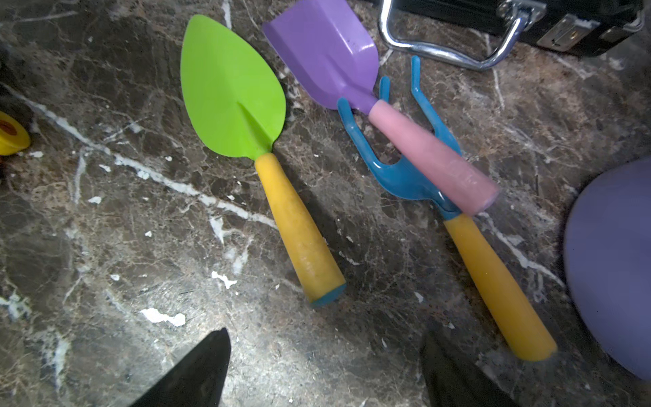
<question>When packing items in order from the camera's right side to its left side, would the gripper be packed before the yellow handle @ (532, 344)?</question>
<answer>no</answer>
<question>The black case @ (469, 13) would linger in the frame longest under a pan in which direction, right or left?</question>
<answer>right</answer>
